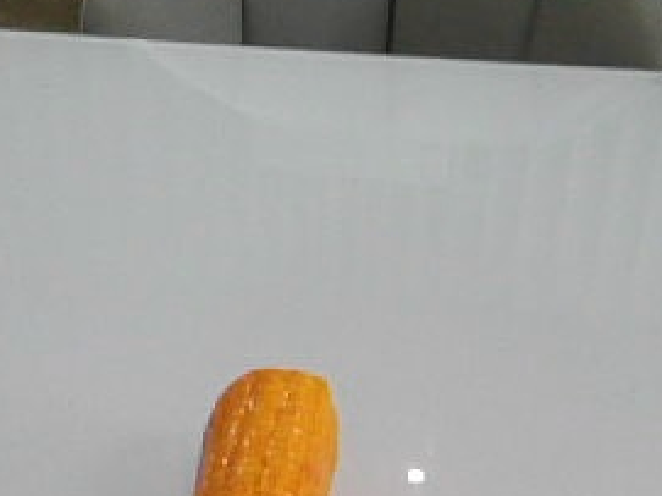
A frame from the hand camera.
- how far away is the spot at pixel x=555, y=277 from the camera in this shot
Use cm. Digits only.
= 58.0
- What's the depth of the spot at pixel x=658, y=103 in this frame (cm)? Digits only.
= 82.7
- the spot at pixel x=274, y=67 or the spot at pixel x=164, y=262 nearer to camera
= spot at pixel x=164, y=262
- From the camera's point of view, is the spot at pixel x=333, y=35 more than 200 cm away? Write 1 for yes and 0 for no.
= 0
